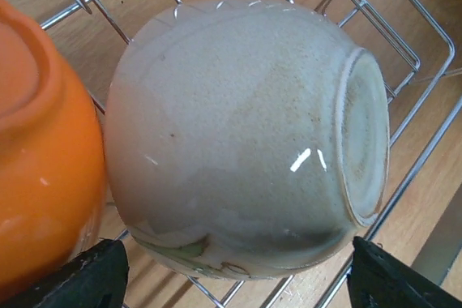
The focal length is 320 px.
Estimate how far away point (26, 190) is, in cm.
7.1
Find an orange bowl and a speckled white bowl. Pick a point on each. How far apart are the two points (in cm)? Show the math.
Orange bowl: at (40, 168), depth: about 7.4 cm
Speckled white bowl: at (248, 135), depth: about 8.1 cm
Offset across the image: about 4.9 cm
Depth offset = 8.1 - 7.4 = 0.7 cm
Straight-line distance = sqrt(offset across the image^2 + depth offset^2) = sqrt(4.9^2 + 0.7^2) = 4.9 cm
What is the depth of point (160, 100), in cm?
8.5
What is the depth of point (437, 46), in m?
0.284
